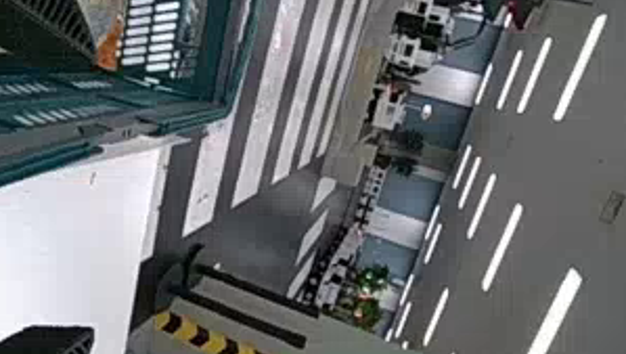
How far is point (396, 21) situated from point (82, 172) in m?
9.07

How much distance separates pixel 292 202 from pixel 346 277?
238.64 inches

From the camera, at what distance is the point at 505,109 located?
31.651 ft

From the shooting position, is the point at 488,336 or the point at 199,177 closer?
the point at 199,177

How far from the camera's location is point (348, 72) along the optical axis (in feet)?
20.66

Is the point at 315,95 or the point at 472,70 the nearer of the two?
the point at 315,95

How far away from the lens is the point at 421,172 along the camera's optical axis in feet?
50.56

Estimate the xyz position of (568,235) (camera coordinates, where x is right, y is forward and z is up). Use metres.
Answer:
(2.326, 4.388, -0.545)

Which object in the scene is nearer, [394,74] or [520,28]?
[520,28]

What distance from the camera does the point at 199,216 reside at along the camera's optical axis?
2.83 m

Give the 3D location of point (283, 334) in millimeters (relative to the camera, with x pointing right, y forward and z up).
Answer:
(-164, 2441, -858)

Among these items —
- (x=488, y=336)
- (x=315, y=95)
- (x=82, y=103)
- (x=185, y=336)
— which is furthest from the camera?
(x=488, y=336)

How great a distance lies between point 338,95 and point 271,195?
7.438 ft

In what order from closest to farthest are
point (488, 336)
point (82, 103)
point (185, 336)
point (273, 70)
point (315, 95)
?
point (82, 103), point (185, 336), point (273, 70), point (315, 95), point (488, 336)

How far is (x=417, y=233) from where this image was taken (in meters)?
15.57

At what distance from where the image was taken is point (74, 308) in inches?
21.11

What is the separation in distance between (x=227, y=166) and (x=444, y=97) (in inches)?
519.56

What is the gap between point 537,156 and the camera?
6.35m

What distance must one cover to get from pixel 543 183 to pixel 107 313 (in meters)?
5.90

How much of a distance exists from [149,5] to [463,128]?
50.672 feet

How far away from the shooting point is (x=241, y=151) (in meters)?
3.20

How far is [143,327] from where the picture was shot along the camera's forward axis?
8.220 feet

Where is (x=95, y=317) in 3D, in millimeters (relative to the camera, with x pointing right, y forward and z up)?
(-298, 587, -193)
